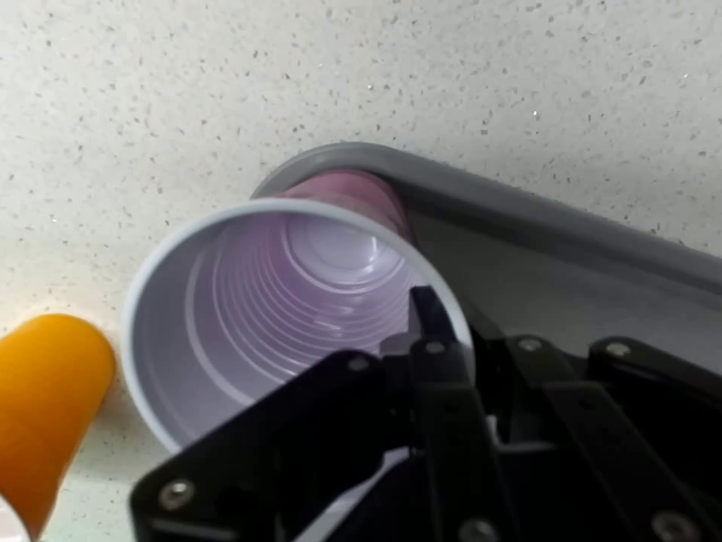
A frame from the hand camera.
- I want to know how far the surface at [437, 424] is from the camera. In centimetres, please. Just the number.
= 9.2
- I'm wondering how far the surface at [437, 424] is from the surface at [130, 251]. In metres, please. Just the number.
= 0.233
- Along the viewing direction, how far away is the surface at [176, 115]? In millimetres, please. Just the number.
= 252
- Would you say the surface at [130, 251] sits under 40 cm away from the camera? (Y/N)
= Y
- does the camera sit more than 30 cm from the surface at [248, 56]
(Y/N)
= N
